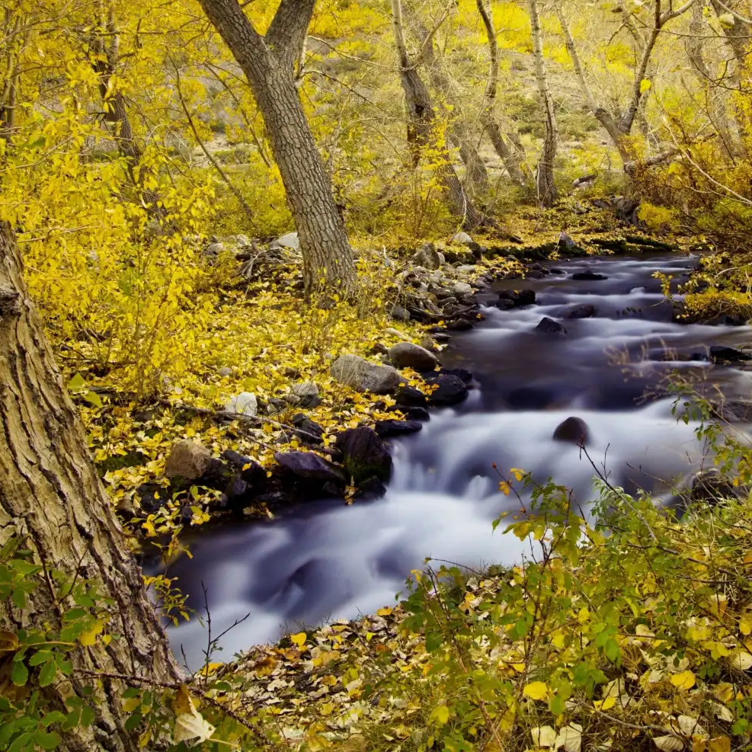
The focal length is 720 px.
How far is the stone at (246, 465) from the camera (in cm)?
499.6
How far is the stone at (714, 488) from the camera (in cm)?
442.2
